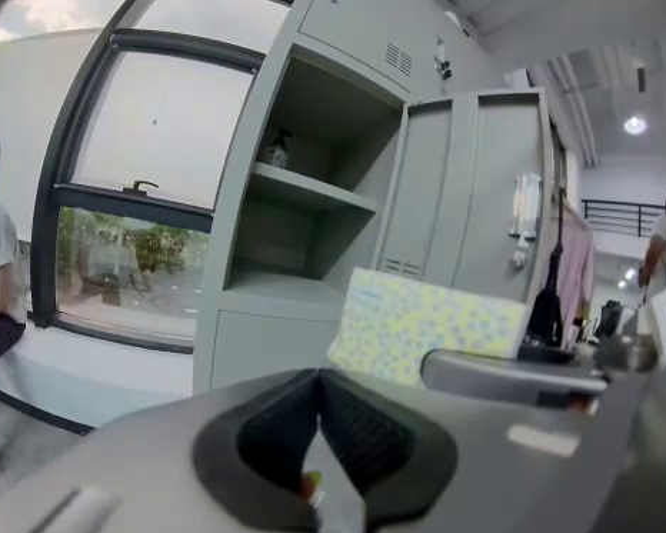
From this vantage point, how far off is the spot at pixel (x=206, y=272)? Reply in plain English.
The range from the camera to the spot at pixel (x=206, y=272) is 0.266 metres.
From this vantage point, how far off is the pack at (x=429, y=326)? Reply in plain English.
The range from the camera to the pack at (x=429, y=326) is 0.122 metres.
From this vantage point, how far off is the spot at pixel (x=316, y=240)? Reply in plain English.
The range from the camera to the spot at pixel (x=316, y=240) is 0.685 metres.
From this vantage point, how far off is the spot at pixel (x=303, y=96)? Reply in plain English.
The range from the camera to the spot at pixel (x=303, y=96) is 0.391 metres.
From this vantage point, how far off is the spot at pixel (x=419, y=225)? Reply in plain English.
The range from the camera to the spot at pixel (x=419, y=225) is 0.343 metres.
